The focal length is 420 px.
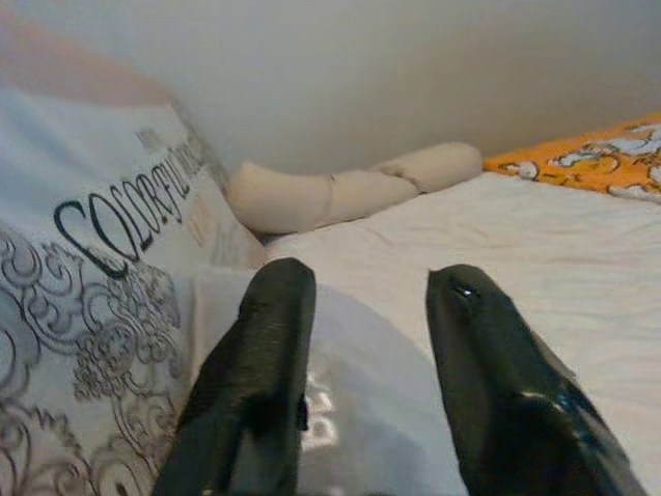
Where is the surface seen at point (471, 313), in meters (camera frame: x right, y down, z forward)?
(0.025, 0.012, 0.076)

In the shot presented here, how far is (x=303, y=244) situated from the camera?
98.1 centimetres

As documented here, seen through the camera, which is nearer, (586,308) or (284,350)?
(284,350)

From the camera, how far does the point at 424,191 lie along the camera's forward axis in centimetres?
113.6

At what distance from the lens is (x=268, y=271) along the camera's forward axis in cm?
9.9

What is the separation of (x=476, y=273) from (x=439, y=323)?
13mm

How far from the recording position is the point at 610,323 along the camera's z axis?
0.510 metres

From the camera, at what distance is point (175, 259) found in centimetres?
40.0

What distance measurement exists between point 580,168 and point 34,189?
1.099 meters

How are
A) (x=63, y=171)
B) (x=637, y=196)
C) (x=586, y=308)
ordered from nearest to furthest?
(x=63, y=171) → (x=586, y=308) → (x=637, y=196)

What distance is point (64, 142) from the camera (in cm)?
31.6

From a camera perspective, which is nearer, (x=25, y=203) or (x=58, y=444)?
(x=58, y=444)

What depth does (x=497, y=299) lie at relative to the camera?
0.079 m

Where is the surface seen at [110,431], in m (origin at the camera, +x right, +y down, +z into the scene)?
(-0.102, 0.085, 0.198)

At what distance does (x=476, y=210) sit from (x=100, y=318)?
0.845 meters

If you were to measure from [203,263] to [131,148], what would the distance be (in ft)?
0.470

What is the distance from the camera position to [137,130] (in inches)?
20.51

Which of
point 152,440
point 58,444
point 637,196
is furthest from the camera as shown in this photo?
point 637,196

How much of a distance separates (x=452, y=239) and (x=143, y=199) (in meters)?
0.605

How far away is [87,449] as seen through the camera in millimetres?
179

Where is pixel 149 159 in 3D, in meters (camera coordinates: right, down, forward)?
(-0.210, -0.103, 0.498)

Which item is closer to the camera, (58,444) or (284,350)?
(284,350)

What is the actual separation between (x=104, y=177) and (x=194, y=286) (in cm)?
12.6
